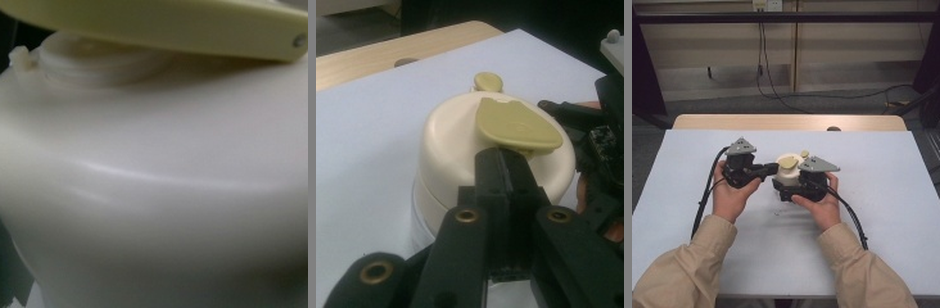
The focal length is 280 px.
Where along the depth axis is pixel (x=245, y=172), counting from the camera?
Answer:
About 2.1 inches from the camera.
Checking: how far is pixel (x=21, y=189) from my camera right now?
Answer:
2.4 inches, roughly.
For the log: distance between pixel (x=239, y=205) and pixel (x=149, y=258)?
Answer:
Approximately 0.7 inches.
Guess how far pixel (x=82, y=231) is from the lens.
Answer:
Approximately 2.1 inches.
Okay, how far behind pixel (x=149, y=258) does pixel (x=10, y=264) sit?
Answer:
1.1 inches, approximately.
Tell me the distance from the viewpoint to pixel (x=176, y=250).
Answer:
2.0 inches.
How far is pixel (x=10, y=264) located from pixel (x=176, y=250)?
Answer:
approx 2.2 inches
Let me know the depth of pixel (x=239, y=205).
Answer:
2.0 inches, roughly.
